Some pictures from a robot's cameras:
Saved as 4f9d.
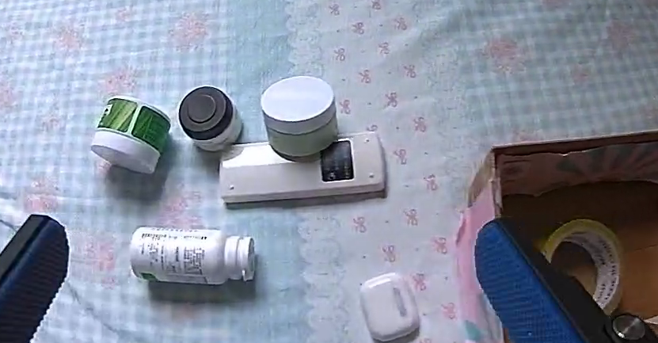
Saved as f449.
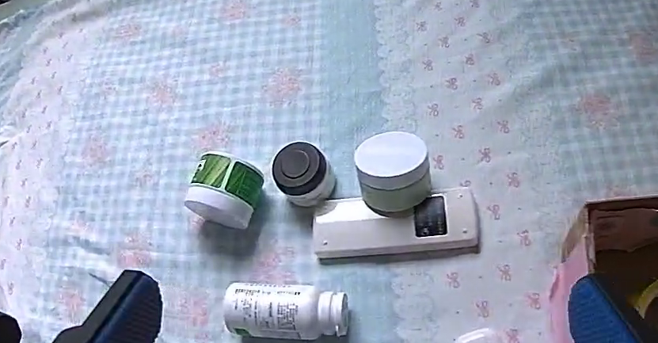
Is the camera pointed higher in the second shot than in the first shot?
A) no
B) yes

B) yes

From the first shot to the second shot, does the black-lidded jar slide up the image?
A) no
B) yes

A) no

